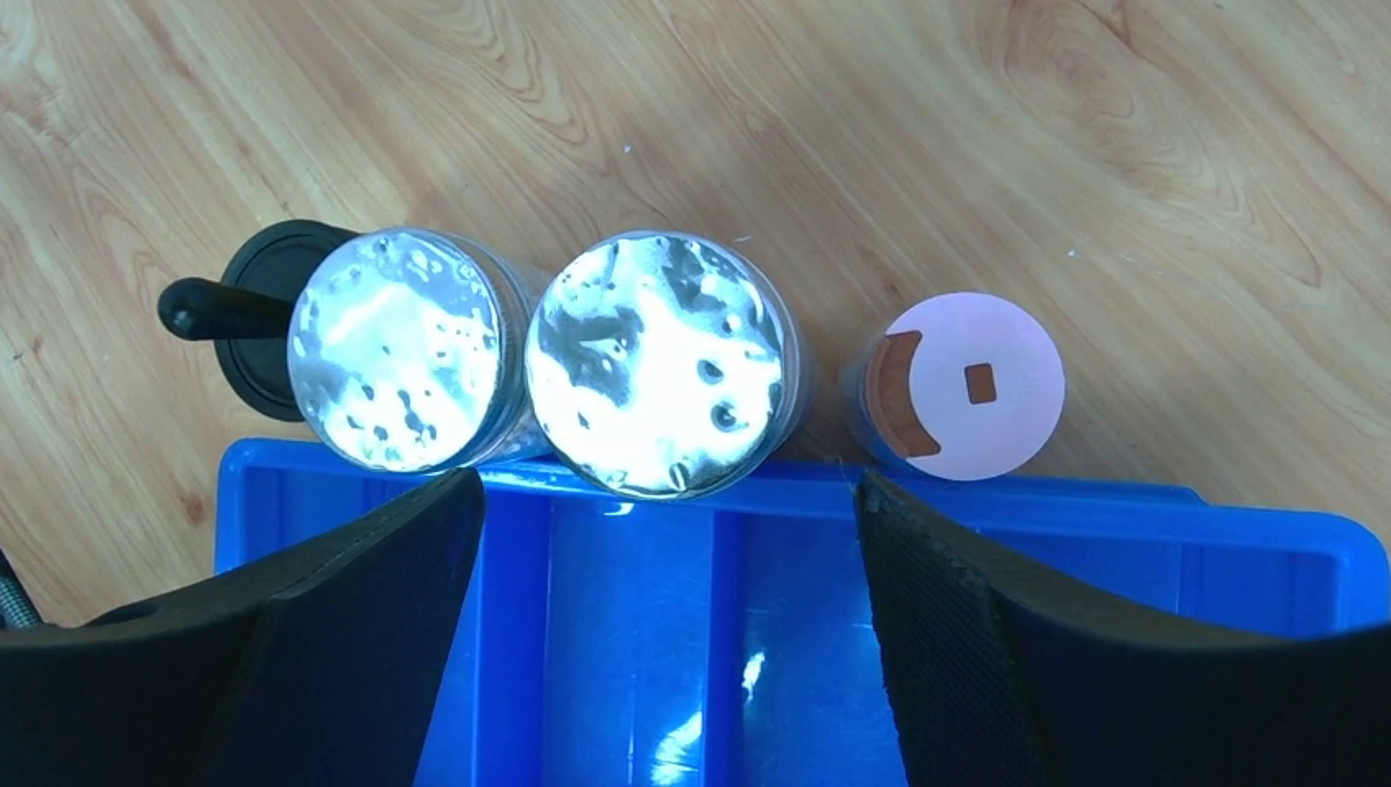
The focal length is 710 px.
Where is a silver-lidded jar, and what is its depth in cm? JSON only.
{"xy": [668, 353], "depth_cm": 14.4}
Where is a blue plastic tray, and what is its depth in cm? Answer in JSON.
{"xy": [663, 659], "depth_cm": 29.5}
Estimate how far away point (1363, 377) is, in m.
0.245
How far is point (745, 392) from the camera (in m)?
0.140
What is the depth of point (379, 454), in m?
0.160
